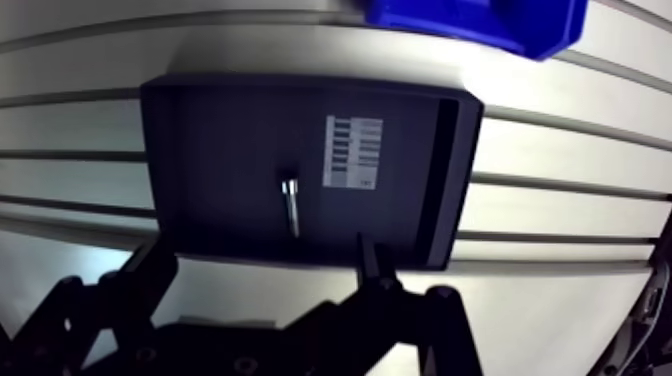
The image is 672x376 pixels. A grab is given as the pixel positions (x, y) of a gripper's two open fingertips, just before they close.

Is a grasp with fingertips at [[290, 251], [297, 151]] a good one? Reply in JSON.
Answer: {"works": false, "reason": "blocked"}

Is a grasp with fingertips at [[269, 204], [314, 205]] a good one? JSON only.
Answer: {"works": true}

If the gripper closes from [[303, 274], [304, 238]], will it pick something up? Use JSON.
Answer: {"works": true}

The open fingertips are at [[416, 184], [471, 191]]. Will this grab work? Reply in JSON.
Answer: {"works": true}

